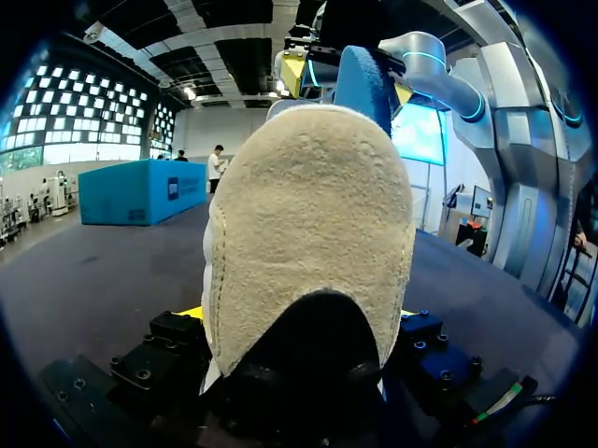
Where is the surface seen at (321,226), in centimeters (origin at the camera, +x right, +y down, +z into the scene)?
(0.6, -0.1, 5.2)

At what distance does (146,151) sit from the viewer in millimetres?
4637

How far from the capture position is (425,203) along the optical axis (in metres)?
2.692

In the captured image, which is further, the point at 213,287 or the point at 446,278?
the point at 446,278

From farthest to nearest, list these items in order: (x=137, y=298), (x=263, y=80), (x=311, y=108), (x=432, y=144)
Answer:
(x=263, y=80) → (x=432, y=144) → (x=137, y=298) → (x=311, y=108)

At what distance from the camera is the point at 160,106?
4492 mm

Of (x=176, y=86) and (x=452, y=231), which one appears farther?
(x=176, y=86)

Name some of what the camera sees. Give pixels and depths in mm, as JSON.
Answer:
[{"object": "shoe", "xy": [308, 243], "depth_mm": 52}]

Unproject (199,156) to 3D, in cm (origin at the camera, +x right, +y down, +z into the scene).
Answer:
(-323.5, -239.1, 566.3)

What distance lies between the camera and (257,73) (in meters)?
4.294

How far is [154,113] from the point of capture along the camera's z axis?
4.361 meters

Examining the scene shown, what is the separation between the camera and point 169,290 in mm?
149

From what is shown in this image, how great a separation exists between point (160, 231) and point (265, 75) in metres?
6.109

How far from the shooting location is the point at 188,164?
487mm

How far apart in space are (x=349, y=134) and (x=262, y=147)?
0.025 metres

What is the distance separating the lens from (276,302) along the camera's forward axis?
5.0 cm

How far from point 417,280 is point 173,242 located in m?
0.344

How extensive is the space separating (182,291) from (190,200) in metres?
0.449
